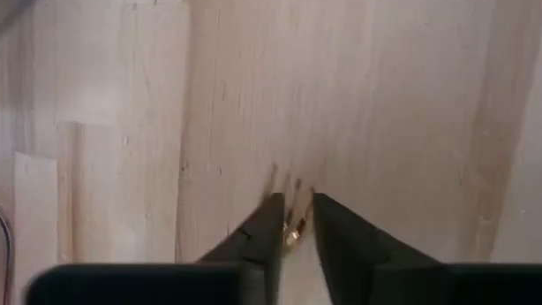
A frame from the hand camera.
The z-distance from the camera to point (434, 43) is 11 centimetres.
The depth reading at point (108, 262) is 17 centimetres.
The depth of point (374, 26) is 11 centimetres.
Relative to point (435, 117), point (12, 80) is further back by 8 centimetres.
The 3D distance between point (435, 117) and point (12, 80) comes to 25 centimetres.
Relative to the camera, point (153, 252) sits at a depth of 16 centimetres.
